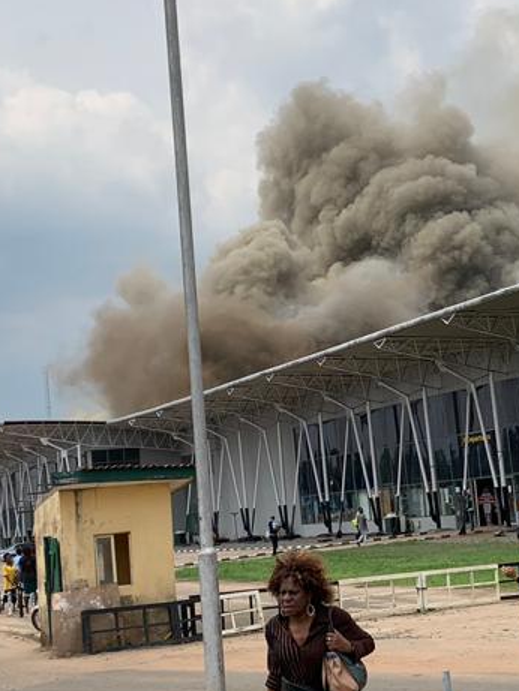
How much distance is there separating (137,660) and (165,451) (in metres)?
56.7

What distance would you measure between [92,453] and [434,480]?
98.6 ft

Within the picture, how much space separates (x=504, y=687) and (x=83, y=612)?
26.2ft

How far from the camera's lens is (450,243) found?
56252 mm

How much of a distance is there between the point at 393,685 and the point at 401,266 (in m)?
49.7

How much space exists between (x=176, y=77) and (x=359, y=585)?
1485 centimetres

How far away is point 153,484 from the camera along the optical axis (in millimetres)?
17256

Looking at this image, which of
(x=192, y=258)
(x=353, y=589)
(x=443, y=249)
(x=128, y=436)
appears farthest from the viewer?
(x=128, y=436)

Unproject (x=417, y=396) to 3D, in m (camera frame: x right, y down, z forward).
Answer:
(6.89, 2.24, 49.25)

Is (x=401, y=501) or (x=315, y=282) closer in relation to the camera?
(x=401, y=501)

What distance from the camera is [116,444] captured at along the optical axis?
6666cm

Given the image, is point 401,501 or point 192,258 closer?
point 192,258

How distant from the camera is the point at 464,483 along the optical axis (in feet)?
152

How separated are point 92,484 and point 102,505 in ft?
1.18

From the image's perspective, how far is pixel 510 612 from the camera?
16898 mm

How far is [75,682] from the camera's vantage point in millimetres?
13241

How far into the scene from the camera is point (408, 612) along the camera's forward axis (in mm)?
18153

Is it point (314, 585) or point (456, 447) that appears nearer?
point (314, 585)

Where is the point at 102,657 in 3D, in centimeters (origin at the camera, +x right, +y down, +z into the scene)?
(-217, 434, 1585)

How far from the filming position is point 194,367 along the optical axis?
956 centimetres

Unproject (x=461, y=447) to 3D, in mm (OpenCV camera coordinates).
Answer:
(8314, 4224, 46552)

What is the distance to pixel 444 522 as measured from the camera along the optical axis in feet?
155

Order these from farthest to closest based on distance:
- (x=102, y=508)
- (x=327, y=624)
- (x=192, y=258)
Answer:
(x=102, y=508), (x=192, y=258), (x=327, y=624)
